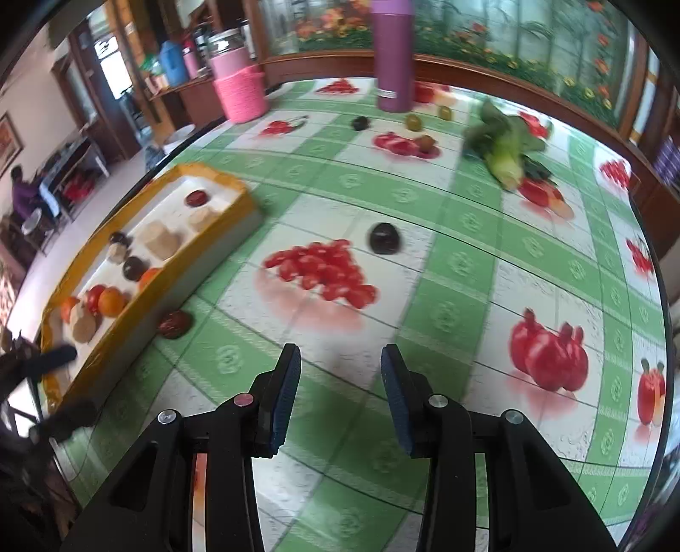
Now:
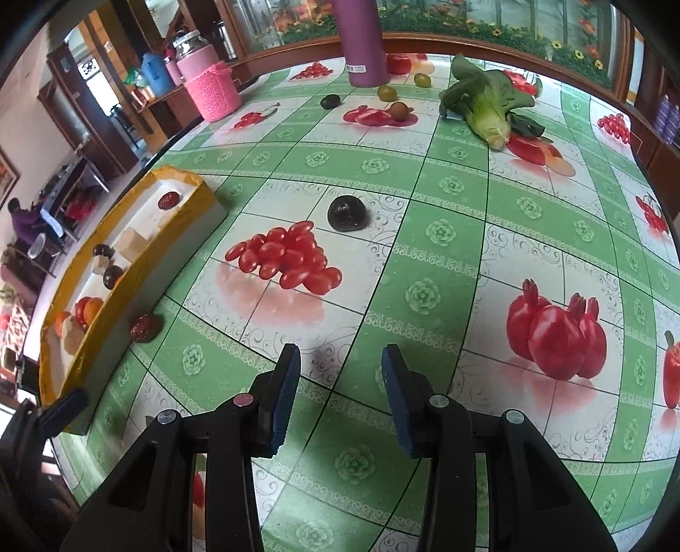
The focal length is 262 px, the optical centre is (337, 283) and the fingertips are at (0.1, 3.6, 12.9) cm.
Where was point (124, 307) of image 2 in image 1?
[155, 302]
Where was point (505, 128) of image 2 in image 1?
[519, 172]
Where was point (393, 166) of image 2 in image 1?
[420, 197]
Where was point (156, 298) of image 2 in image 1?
[186, 296]
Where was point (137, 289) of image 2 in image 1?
[171, 286]
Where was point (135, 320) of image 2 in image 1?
[164, 316]
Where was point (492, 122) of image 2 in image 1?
[508, 165]
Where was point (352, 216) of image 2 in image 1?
[388, 242]
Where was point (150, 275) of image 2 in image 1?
[185, 274]
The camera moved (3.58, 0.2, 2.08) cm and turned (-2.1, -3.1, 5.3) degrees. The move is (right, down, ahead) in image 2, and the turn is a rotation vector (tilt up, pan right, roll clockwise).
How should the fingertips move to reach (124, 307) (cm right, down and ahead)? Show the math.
In image 1: (155, 302)
Lens distortion: too large to triangulate
Depth by eye ≈ 14.9 cm
Right of the camera ≈ -16.2 cm
Down from the camera ≈ 1.8 cm
Offset = (right, down, depth) − fingertips = (-16.2, 1.8, 14.9) − (0.1, 3.6, 12.9) = (-16.3, -1.8, 2.0) cm
Between the fingers? no
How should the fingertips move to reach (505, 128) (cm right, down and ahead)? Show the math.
In image 1: (519, 172)
Lens distortion: too large to triangulate
Depth by eye ≈ 17.7 cm
Right of the camera ≈ 15.9 cm
Down from the camera ≈ -14.7 cm
Offset = (right, down, depth) − fingertips = (15.9, -14.7, 17.7) − (0.1, 3.6, 12.9) = (15.8, -18.3, 4.8) cm
Between the fingers? no
